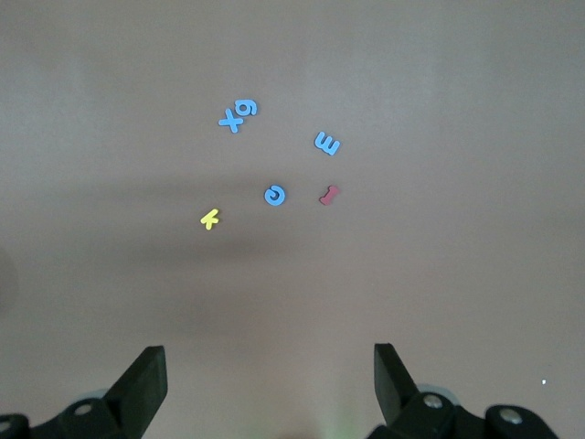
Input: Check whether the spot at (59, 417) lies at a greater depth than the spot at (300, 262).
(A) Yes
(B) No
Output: (B)
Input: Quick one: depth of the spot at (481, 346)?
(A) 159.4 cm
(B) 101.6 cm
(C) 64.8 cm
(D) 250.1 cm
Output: (C)
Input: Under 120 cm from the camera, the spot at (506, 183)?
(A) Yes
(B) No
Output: (A)
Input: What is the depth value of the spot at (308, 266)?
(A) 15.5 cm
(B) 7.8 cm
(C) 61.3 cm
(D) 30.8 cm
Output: (C)
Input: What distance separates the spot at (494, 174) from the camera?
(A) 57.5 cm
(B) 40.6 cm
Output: (A)
